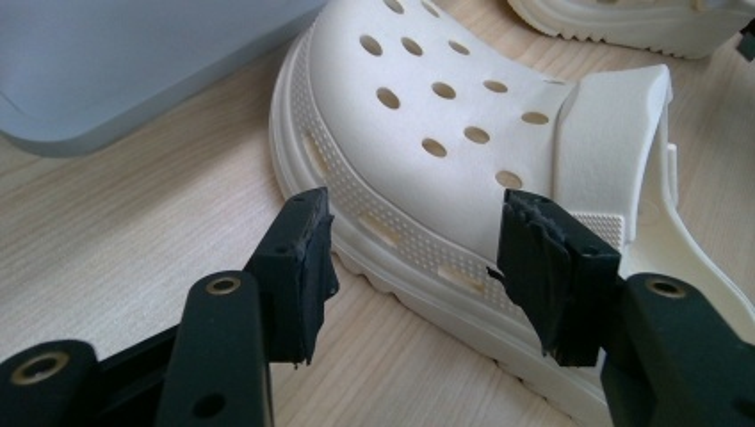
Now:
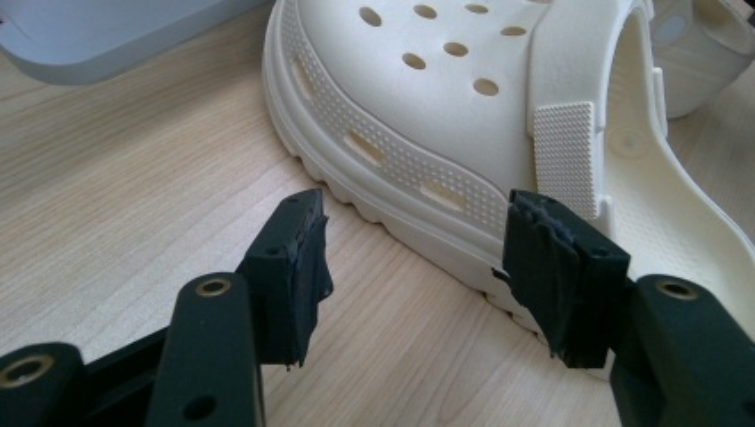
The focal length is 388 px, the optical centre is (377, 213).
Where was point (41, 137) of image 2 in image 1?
[37, 219]
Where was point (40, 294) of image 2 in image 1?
hidden
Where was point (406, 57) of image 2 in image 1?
[426, 143]
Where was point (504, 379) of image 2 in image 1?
out of view
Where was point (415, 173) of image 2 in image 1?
[433, 258]
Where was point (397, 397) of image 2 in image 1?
out of view
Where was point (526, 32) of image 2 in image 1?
[549, 120]
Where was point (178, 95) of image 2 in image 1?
[181, 161]
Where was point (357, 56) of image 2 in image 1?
[374, 141]
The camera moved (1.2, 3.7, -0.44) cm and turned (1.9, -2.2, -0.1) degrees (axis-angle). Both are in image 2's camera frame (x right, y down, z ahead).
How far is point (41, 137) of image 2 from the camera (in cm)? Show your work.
Match in image 1: (37, 219)
Lens distortion: small
With the camera's turn undone = (37, 219) rotated by (-1.9, 2.2, 0.1) degrees = (62, 231)
Parallax in y = 231 - 137 = 94 px
Pixels from centre = 231 - 213 = 18 px
Depth = (focal length * move down - pixels from centre * move ahead) / parallax = (388 * 3.7 - 18 * (-0.44)) / 94 = (1435.6 - (-7.92)) / 94 = 1443.52 / 94 = 15.4 cm
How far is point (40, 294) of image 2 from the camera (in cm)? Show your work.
Match in image 1: hidden, so can't triangulate
Estimated depth: about 13.3 cm
